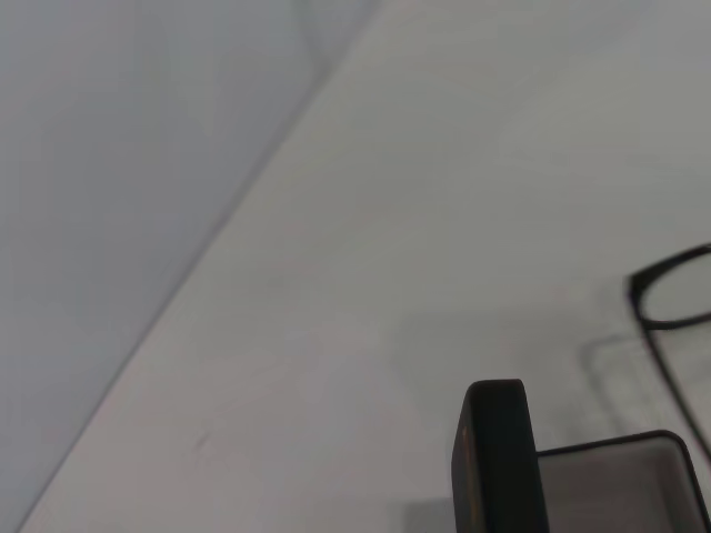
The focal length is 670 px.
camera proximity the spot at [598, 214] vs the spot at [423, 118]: spot at [598, 214]
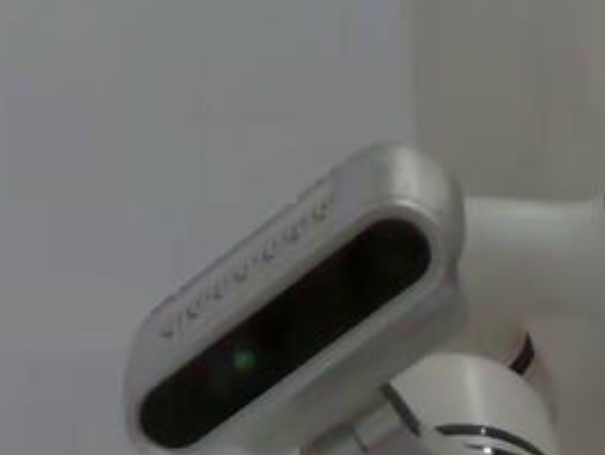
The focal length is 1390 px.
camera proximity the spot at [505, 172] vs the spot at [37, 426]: spot at [37, 426]
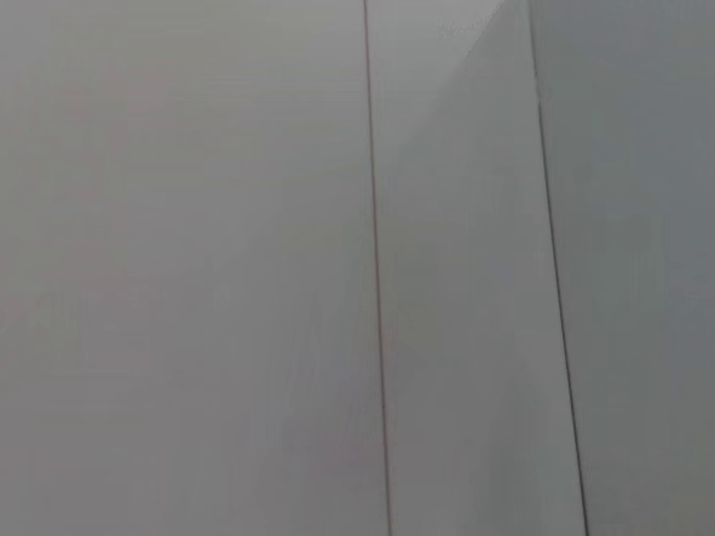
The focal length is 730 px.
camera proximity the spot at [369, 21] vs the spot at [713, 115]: spot at [369, 21]
